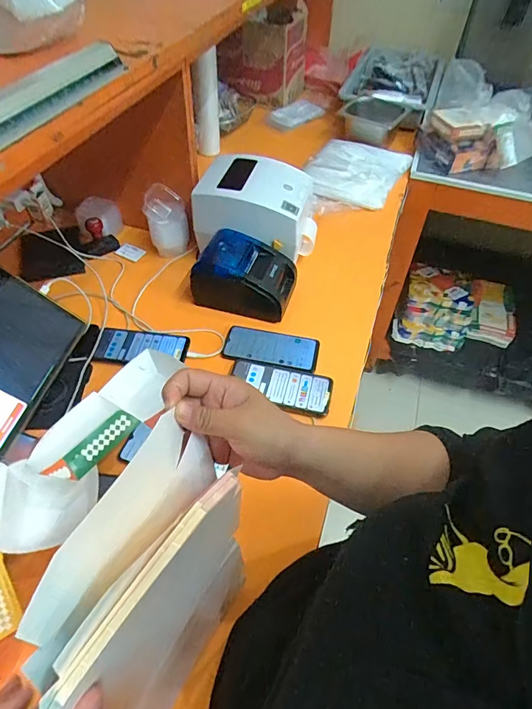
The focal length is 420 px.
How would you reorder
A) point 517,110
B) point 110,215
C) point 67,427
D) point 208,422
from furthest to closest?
point 517,110, point 110,215, point 67,427, point 208,422

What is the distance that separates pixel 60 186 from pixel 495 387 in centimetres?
153.2

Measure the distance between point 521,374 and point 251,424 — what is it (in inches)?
60.44

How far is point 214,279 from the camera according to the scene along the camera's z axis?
75.9 cm

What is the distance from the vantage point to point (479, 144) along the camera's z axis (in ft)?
3.642

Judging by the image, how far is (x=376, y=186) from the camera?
1.052 meters

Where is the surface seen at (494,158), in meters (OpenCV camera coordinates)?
(0.599, -0.512, 1.096)

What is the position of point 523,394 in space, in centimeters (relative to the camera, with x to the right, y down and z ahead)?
(93.7, 14.6, 152.3)

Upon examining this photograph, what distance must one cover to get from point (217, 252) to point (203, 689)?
0.628 m

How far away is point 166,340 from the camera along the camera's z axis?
0.748 meters

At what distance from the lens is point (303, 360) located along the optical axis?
0.724 meters

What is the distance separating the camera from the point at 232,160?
0.855 m

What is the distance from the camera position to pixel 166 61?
1.962 ft

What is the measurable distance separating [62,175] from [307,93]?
0.939 meters

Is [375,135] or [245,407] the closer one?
[245,407]

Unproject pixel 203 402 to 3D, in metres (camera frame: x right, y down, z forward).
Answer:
(-0.052, 0.039, 0.343)

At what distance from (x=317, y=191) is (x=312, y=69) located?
69.8cm

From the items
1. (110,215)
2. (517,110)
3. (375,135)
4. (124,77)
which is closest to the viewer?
(124,77)

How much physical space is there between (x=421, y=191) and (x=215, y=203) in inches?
23.83

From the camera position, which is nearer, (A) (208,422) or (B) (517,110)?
(A) (208,422)

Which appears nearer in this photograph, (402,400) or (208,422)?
(208,422)

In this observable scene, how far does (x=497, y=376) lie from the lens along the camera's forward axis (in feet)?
5.079

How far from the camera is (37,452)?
0.564m
